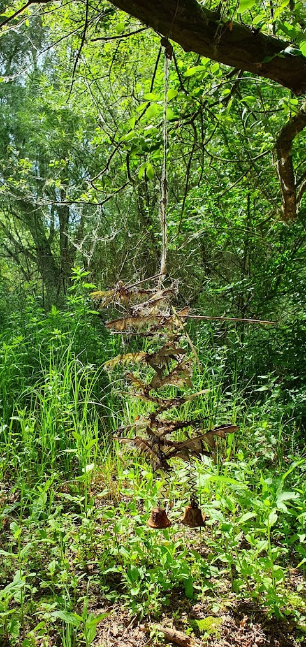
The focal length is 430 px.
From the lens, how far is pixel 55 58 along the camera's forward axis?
5.61 m

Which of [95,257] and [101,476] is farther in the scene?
[95,257]

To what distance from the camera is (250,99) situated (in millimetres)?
2045

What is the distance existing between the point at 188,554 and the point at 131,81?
15.2ft

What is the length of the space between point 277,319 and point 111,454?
225 centimetres

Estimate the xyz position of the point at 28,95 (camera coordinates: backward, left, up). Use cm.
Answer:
(-632, 181, 332)

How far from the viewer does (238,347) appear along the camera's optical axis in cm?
366

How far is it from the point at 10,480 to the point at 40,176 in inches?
216

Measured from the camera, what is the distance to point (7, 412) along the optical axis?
2816mm

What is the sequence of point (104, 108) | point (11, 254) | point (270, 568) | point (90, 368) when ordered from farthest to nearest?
point (11, 254)
point (104, 108)
point (90, 368)
point (270, 568)

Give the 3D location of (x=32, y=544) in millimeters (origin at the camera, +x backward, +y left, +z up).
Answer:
(-1768, 489, -897)

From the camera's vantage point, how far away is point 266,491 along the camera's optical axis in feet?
5.73

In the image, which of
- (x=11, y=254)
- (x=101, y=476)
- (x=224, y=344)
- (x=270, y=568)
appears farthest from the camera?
(x=11, y=254)

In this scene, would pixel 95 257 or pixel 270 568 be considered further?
pixel 95 257

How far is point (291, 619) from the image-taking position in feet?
5.12

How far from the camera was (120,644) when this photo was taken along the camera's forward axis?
4.70 ft

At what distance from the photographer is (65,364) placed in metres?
3.31

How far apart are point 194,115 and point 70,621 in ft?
7.10

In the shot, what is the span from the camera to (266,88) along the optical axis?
348 centimetres

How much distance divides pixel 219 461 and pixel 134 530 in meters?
0.80

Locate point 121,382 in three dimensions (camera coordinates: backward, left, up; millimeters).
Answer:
(-3168, 230, -432)

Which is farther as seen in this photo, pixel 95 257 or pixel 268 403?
pixel 95 257

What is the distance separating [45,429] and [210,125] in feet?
8.38
